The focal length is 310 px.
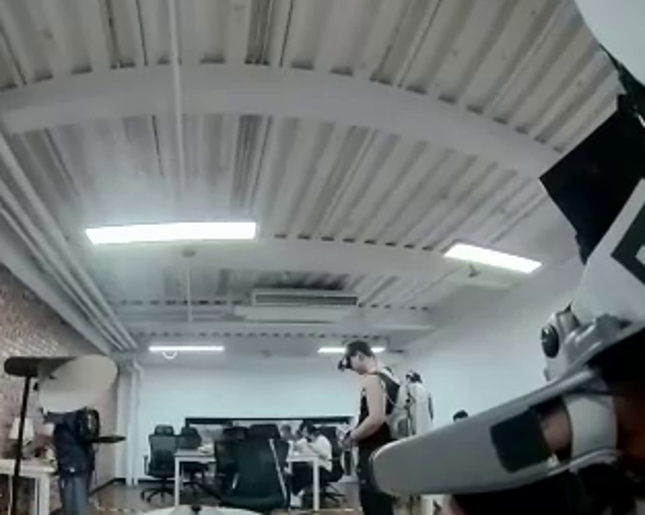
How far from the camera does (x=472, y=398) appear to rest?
420.0 centimetres

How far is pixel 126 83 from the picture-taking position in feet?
4.64

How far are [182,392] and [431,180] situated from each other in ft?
14.07

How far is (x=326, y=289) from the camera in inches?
173.15

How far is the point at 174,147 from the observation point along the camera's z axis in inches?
81.46

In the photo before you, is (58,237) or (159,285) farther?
(159,285)

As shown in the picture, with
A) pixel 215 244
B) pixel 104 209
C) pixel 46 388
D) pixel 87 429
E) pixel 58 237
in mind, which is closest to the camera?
pixel 46 388

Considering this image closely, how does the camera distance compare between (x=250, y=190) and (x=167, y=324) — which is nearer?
(x=250, y=190)

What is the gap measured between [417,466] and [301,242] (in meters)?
3.18

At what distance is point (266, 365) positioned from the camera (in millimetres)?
4864

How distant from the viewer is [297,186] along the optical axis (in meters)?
2.71

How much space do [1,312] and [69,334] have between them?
4.581 feet

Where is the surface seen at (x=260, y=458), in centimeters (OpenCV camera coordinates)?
(-44.2, 179.2, 241.4)

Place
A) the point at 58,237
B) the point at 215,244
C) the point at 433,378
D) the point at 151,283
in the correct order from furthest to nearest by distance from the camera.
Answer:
the point at 433,378
the point at 151,283
the point at 215,244
the point at 58,237

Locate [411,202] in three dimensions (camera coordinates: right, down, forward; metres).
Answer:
(0.806, -0.502, 3.108)

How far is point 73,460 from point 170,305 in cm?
277.7

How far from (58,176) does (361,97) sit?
2.15 metres

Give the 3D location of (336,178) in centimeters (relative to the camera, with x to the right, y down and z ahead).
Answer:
(12.9, -63.9, 272.4)

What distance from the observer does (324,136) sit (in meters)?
2.35

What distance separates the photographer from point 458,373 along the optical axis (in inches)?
180.64

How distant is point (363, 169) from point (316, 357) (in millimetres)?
3472

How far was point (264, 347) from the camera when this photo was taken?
15.769 feet

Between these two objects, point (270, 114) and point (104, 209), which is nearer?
point (270, 114)
